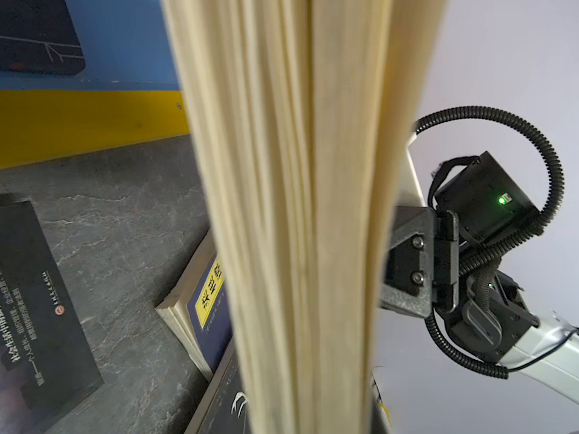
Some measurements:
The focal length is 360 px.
> Pixel (474,368) and pixel (544,106): which is further from the camera?
Pixel (544,106).
> What's the depth of pixel (69,82) in this frame?
19.7 centimetres.
> which one closer to camera, pixel (229,347) or pixel (38,40)?
Pixel (38,40).
> Depth of pixel (565,268) from the viewer?
68.7 centimetres.
> Estimate the camera's range to pixel (51,224).
31.6 centimetres.
> How far does pixel (51,224) sit from pixel (38,40)?
18.8 centimetres.
